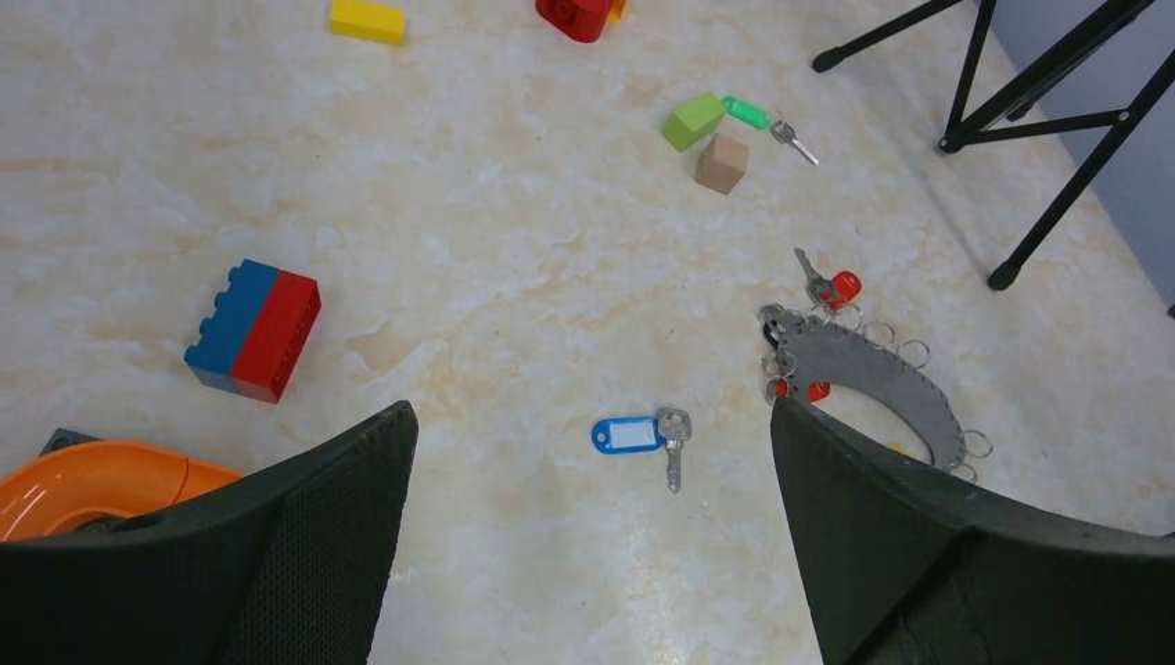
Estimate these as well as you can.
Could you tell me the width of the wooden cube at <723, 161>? 3.6cm.
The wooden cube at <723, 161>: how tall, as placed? 3.0cm.
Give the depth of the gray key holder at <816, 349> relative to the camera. 44.8cm.
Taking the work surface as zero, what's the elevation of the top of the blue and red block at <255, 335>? 3.3cm.
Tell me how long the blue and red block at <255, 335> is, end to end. 6.6cm.
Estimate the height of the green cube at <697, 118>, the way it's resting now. 2.6cm.
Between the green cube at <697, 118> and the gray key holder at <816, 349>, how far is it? 20.4cm.
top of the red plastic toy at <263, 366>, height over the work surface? 3.2cm.
